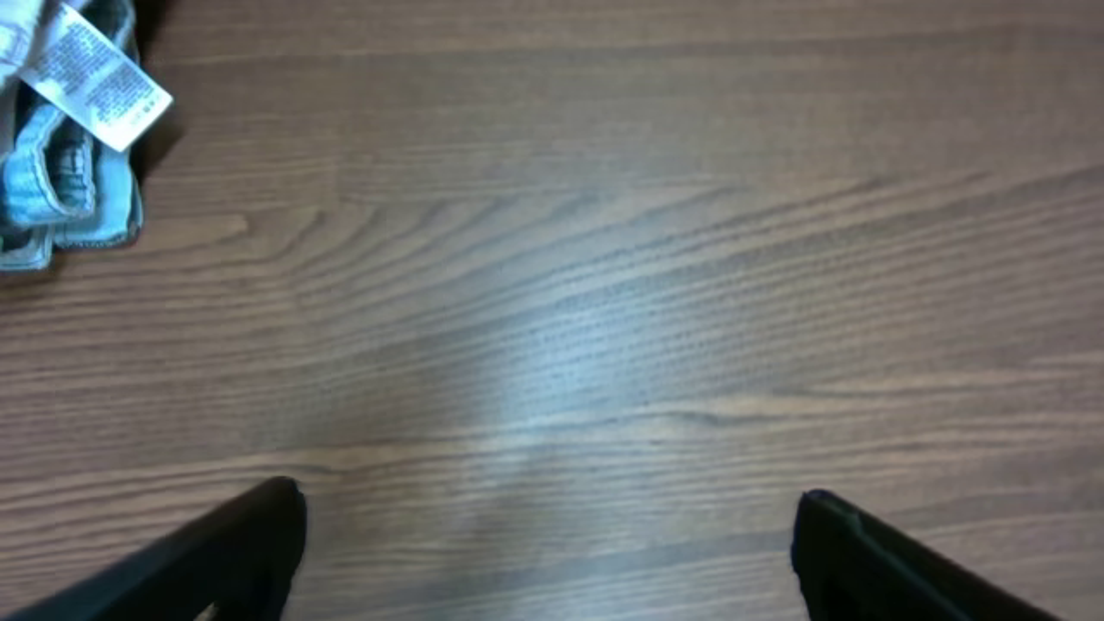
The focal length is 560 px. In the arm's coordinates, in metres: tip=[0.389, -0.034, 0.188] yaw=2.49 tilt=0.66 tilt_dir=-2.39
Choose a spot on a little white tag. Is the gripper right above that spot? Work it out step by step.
Little white tag: at (81, 75)
Going straight down, the gripper lands at: (503, 450)
Error right in the picture ≈ -0.186 m
Error up in the picture ≈ 0.158 m
Picture right, in the arm's axes = (cos(yaw), sin(yaw)) = (cos(2.49), sin(2.49)) = (-0.795, 0.606)
Picture up, in the arm's axes = (-sin(yaw), cos(yaw)) = (-0.606, -0.795)
Move = error right * picture right + error up * picture up = -0.186 * (-0.795, 0.606) + 0.158 * (-0.606, -0.795) = (0.052, -0.238) m
New position = tip + move = (0.389, -0.034) + (0.052, -0.238) = (0.441, -0.272) m
Length of the move = sqrt(0.052^2 + (-0.238)^2) = 0.244 m
Lined up (within 0.02 m)? 0.244 >= 0.02, so no
